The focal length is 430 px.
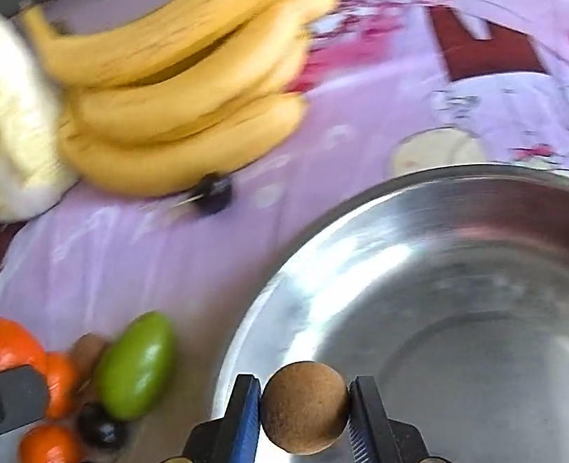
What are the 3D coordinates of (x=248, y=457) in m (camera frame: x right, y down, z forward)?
(-0.009, 0.051, 0.088)

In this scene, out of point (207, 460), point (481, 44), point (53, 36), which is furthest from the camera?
point (481, 44)

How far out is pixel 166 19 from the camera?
22.2 centimetres

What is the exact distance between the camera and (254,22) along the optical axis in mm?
244

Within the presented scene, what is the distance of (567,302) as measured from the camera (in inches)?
6.61

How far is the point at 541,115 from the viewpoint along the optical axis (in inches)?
8.97

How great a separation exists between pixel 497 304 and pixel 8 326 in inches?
7.99

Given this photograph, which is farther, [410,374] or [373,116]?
[373,116]

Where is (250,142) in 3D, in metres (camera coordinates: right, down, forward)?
(-0.021, -0.055, 0.261)

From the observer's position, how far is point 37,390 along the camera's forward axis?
0.377 feet

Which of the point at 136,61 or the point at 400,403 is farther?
the point at 136,61

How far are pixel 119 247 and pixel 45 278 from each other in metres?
0.062

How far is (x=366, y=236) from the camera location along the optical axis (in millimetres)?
193

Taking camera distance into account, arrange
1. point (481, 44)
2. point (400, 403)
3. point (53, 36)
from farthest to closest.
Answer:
point (481, 44) → point (53, 36) → point (400, 403)

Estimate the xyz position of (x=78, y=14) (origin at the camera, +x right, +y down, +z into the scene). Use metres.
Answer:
(-0.307, -0.332, 0.535)

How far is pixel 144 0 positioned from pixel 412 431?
0.554 meters

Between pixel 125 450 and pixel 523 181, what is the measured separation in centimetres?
23.2

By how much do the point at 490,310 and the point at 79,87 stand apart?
0.268m

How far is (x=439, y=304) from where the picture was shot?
18.7cm

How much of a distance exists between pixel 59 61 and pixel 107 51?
34mm

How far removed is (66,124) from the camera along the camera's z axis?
26.2cm

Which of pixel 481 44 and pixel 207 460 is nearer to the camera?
pixel 207 460

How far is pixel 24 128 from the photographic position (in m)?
0.217
